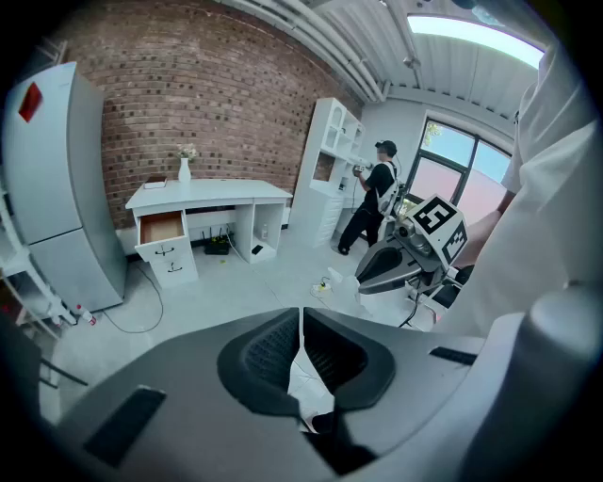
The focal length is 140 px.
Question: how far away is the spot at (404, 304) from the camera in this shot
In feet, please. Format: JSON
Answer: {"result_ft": 5.3}

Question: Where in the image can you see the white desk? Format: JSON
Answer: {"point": [207, 197]}

